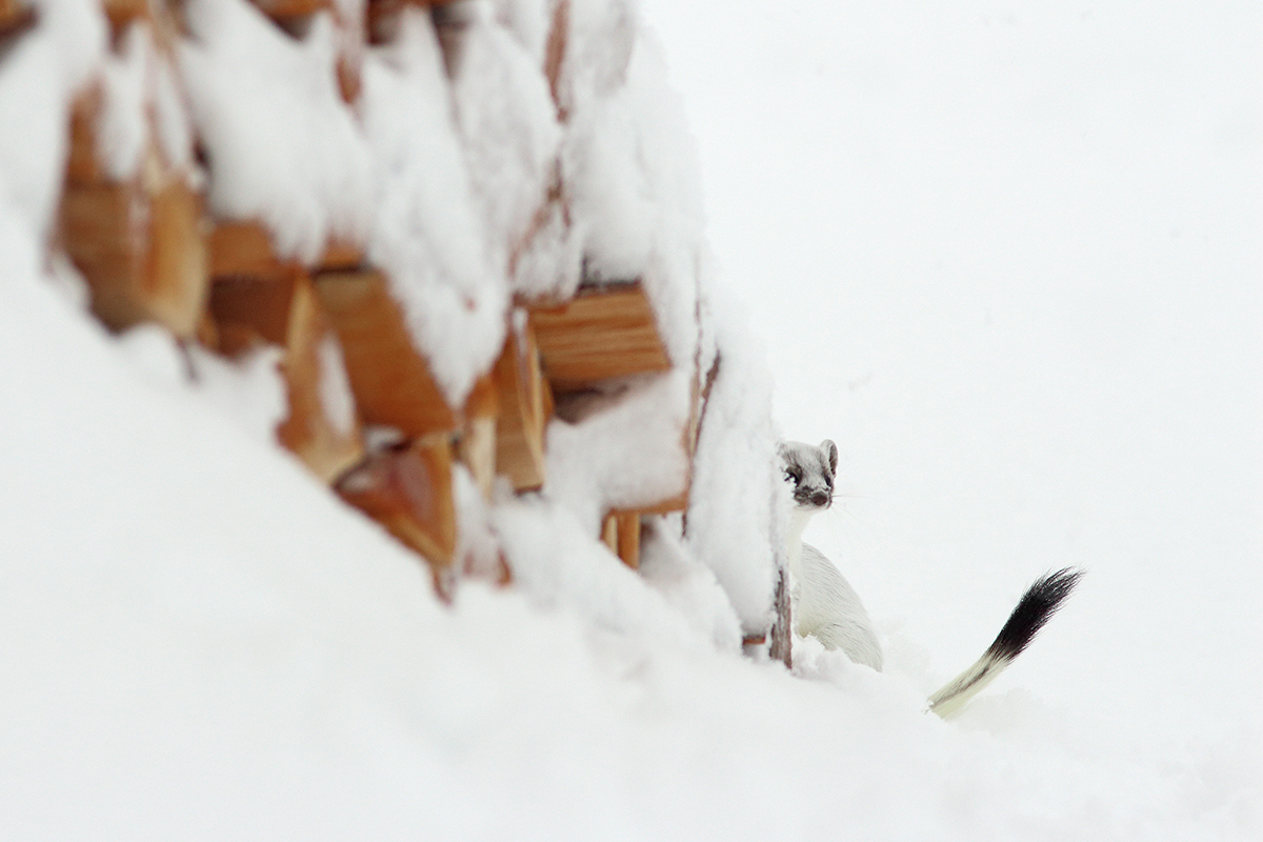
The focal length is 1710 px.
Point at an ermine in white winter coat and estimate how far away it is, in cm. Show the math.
Position in the image: (846, 608)
Opposite edges: (788, 530), (1010, 662)
Size in the image = √((1010 − 788)² + (662 − 530)²) = 258 px
Physical size ≈ 14.0 cm
Distance from the camera = focal length × physical size / size in the image = 1710 × 14.0 / 258 = 92.8 cm
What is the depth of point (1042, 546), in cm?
131.0
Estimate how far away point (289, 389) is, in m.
0.21
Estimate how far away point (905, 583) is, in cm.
121.8
